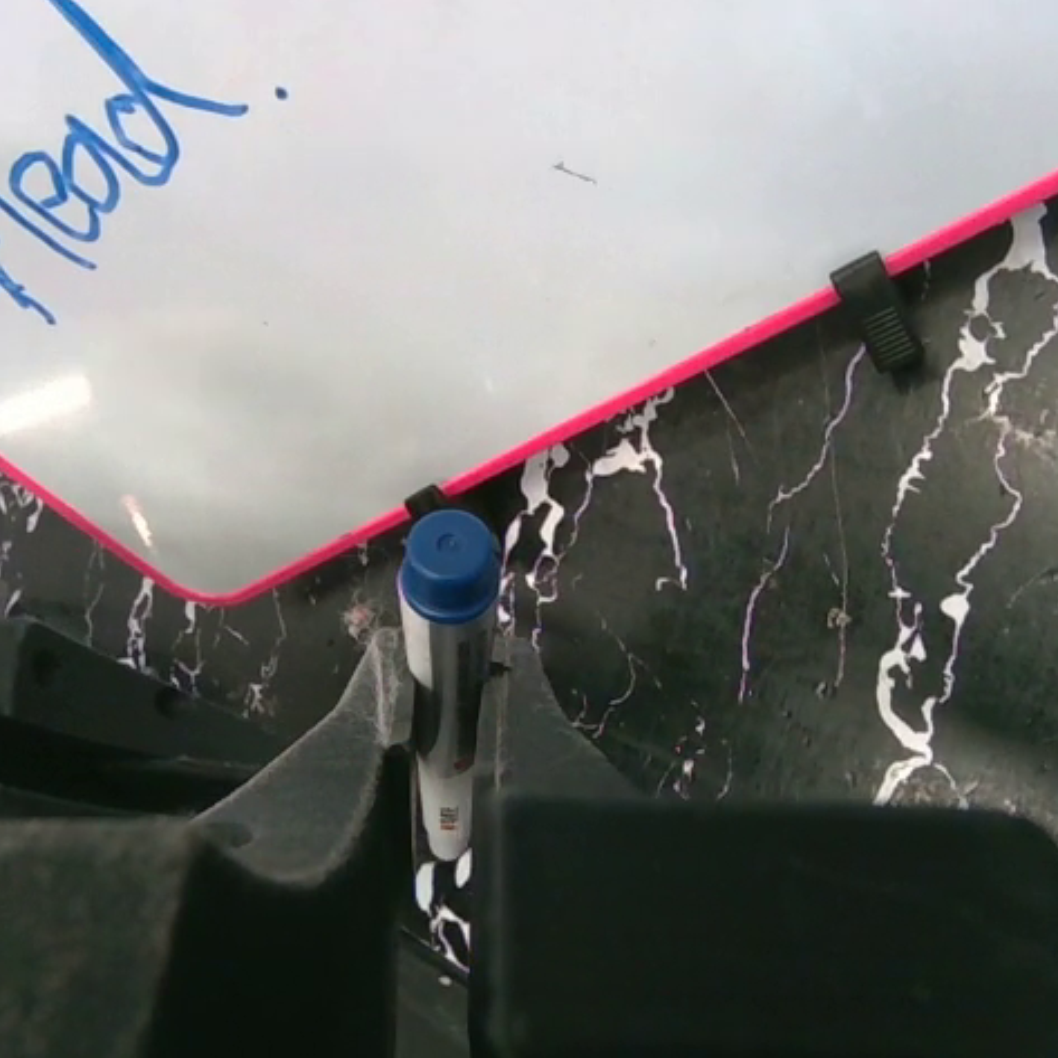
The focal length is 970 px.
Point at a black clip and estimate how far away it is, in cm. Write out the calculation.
Location: (862, 282)
Endpoints: (852, 262), (906, 370)
Span in pixels = √((906 − 852)² + (370 − 262)²) = 121 px
True span ≈ 3.3 cm
Distance = focal length × true span / span in pixels = 970 × 3.3 / 121 = 26.5 cm
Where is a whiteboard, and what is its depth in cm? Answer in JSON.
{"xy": [262, 249], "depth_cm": 26.9}
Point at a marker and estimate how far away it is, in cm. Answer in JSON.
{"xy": [452, 562], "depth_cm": 10.1}
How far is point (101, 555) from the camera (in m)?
0.48
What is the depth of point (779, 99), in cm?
22.4
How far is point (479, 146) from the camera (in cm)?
24.1
